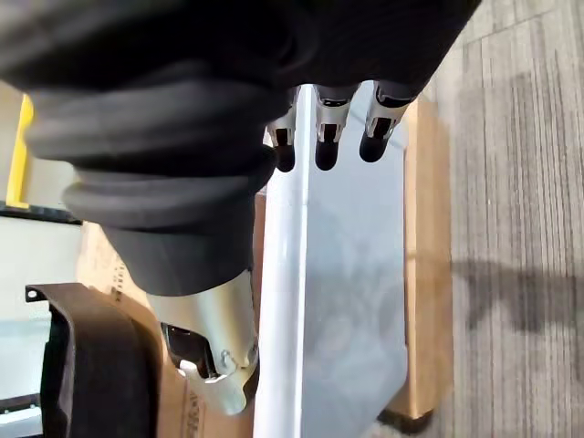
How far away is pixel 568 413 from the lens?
1.372ft

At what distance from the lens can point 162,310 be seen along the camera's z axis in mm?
64

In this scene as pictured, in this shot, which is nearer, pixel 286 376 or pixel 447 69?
pixel 286 376

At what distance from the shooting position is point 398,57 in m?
0.065

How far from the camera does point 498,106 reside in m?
0.531

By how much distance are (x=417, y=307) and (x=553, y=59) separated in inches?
19.79

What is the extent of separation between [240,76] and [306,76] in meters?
0.020

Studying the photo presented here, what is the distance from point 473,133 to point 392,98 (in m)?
0.575

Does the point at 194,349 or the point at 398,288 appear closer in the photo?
the point at 194,349

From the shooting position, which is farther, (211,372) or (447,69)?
(447,69)

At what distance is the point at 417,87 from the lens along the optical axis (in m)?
0.093

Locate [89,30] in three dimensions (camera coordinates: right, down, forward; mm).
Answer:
(-26, -26, 36)

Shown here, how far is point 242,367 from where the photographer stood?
77mm

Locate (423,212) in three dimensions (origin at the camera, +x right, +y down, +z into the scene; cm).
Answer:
(24.7, -3.1, 49.4)

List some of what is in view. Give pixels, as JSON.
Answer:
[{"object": "housing", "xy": [90, 364]}]

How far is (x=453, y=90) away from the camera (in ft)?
1.933

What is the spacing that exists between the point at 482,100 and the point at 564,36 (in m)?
0.154

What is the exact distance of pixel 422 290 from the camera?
1.517ft
